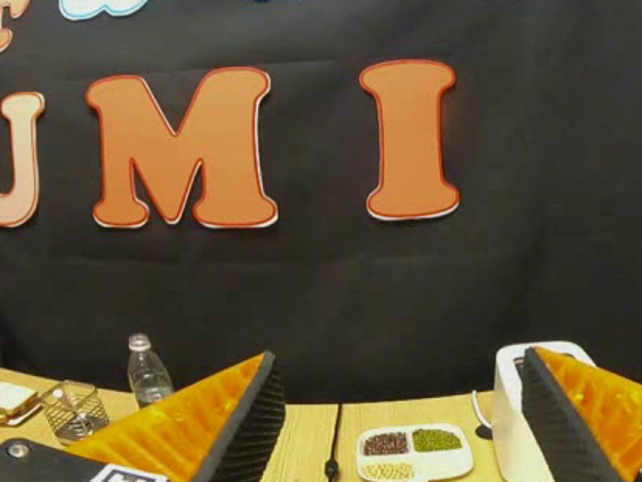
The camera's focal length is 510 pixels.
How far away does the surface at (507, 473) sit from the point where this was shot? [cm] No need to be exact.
Looks like 51 centimeters.
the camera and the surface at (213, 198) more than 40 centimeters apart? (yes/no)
Yes
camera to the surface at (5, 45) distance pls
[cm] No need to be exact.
Maybe 82 centimeters.
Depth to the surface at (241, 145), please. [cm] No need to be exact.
Close to 83 centimeters.
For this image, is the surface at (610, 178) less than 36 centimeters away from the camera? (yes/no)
No
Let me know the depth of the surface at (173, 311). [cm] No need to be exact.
I'd estimate 90 centimeters.
